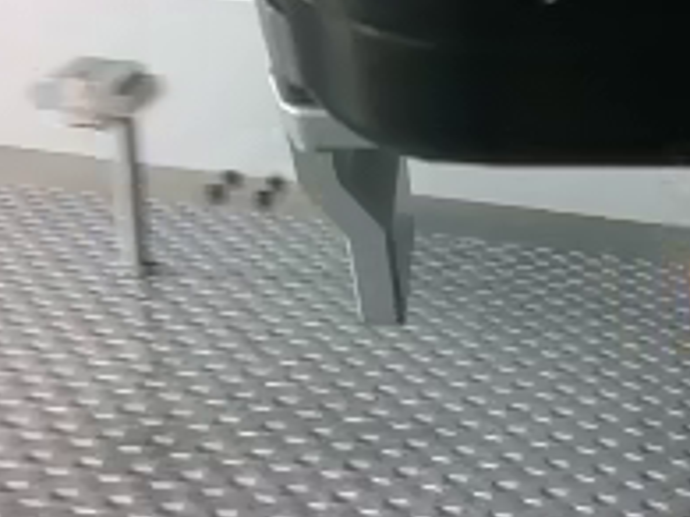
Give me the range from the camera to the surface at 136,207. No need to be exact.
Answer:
23 inches
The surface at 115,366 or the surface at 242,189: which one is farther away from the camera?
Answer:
the surface at 242,189
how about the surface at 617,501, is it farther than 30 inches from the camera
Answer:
no
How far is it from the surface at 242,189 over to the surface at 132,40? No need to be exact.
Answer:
21 inches
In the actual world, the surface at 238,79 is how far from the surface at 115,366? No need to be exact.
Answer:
28 inches
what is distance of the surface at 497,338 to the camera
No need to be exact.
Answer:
21 inches
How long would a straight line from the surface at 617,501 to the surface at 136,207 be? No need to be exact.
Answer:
12 inches
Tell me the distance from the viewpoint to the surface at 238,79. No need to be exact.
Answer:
47 inches
